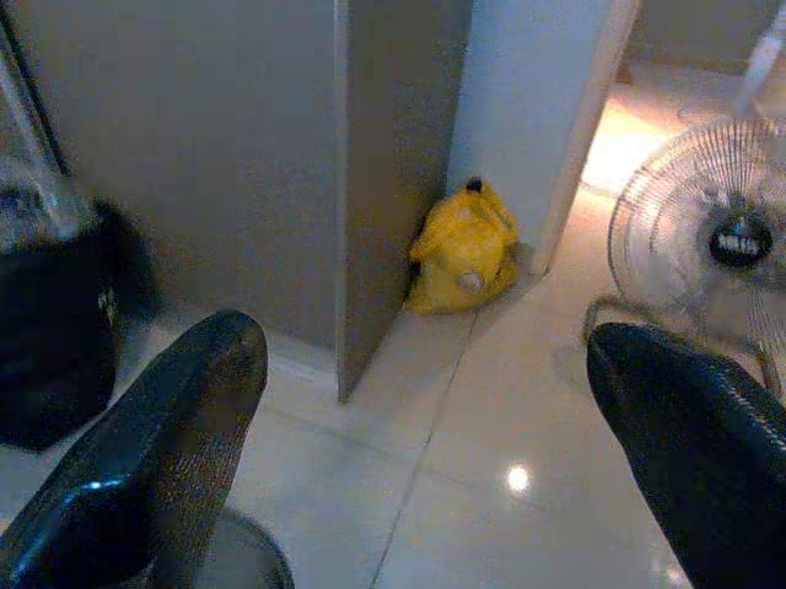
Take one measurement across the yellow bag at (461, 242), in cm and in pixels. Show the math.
Physical size ≈ 25.3 cm
Edges: (459, 309), (463, 189)
Apparent size = sqrt((463 - 459)^2 + (309 - 189)^2) = 120 px
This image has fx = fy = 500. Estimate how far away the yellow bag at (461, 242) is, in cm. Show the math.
Distance = focal length * physical size / apparent size = 500 * 25.3 / 120 = 105.4 cm
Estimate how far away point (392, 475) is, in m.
0.832
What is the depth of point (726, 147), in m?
0.836
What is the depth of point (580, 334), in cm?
107.7
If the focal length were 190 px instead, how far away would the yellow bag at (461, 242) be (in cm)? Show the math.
Distance = focal length * physical size / apparent size = 190 * 25.3 / 120 = 40.1 cm
